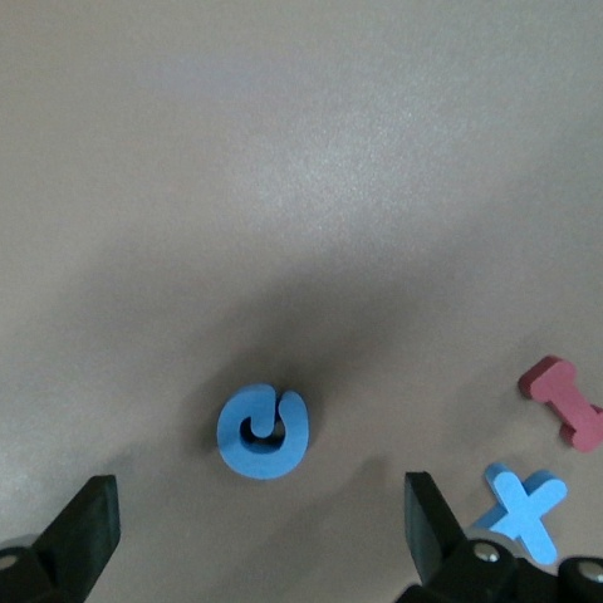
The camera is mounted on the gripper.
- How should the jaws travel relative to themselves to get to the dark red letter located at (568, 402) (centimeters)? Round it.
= right: 10, up: 3 and back: 0
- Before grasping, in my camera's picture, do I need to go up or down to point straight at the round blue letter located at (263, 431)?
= up
